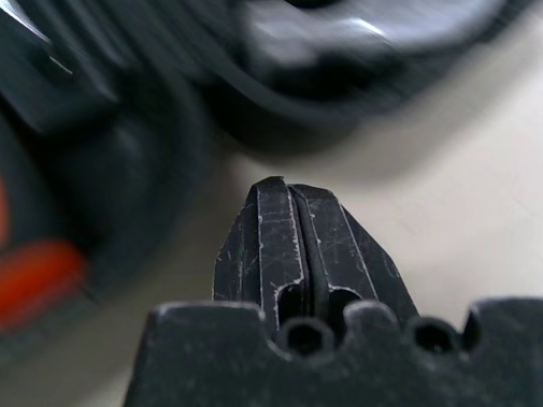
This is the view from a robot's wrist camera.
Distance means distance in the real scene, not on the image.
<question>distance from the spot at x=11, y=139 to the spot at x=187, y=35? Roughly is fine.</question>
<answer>approximately 2 in</answer>
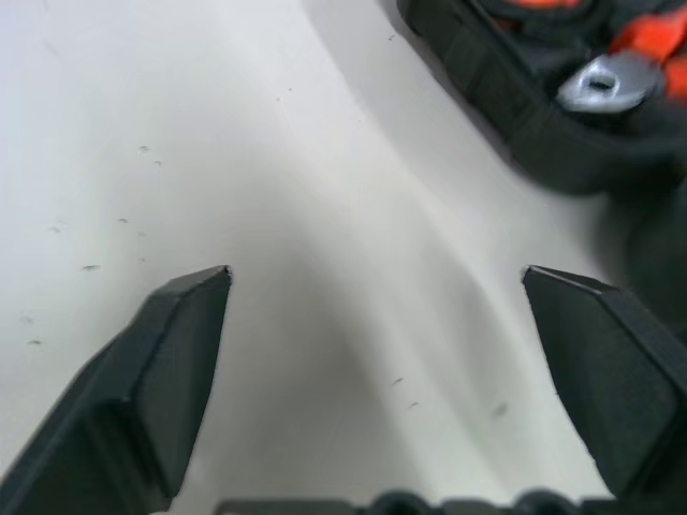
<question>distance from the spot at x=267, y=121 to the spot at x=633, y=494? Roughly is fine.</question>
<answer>approximately 5 in</answer>
